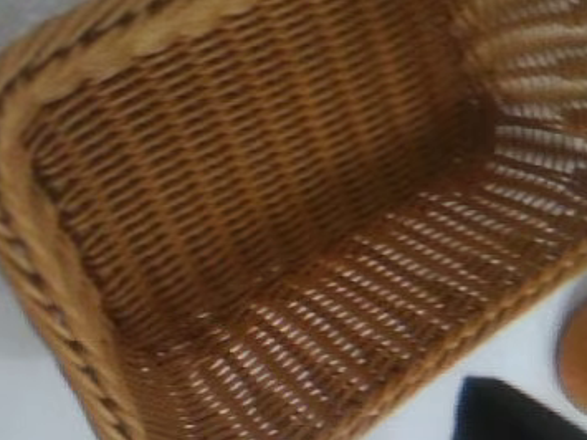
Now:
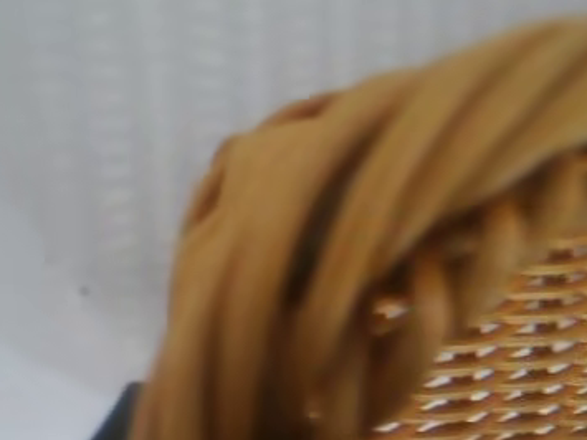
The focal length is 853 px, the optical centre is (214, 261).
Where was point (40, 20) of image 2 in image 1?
out of view
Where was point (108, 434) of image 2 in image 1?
on the gripper
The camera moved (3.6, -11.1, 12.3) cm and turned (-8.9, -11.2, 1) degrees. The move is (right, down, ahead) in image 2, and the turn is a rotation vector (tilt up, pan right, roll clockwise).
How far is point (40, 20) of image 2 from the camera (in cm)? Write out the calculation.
In image 1: out of view, so can't triangulate
Estimated depth ≈ 19.0 cm
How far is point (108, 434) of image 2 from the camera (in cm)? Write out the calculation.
In image 1: it moves with the camera, so can't triangulate
Estimated depth ≈ 10.3 cm
